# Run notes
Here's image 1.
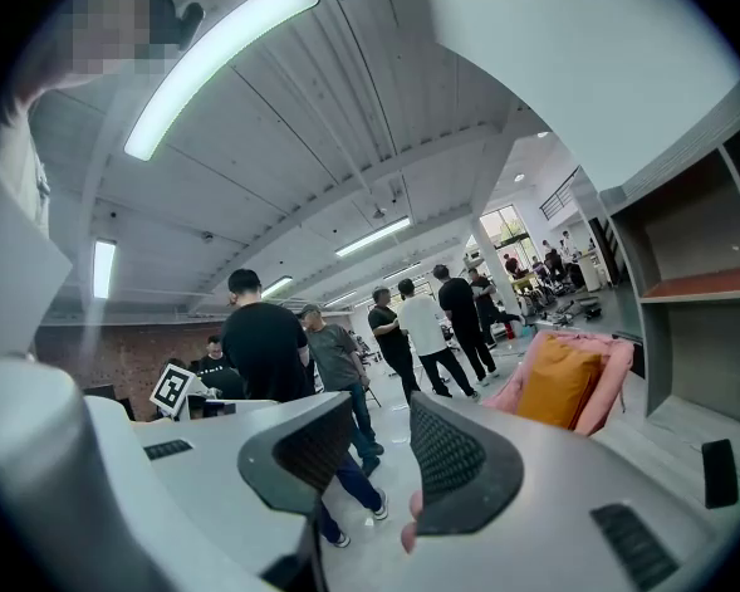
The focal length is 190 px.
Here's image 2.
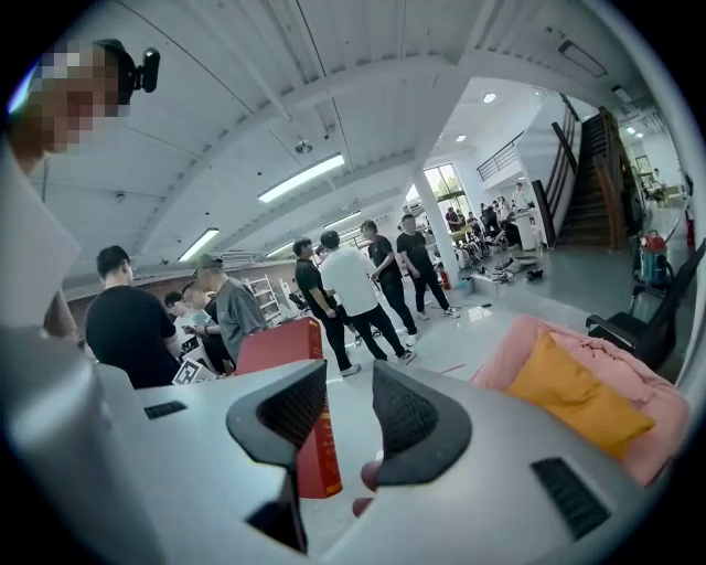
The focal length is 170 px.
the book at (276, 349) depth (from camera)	0.3 m
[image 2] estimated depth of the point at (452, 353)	1.5 m
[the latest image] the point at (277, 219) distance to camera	3.2 m
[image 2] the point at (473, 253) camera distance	3.2 m
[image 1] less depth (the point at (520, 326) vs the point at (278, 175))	The point at (278, 175)
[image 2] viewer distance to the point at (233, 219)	2.7 m
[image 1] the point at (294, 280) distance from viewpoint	4.4 m
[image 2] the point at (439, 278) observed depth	3.5 m
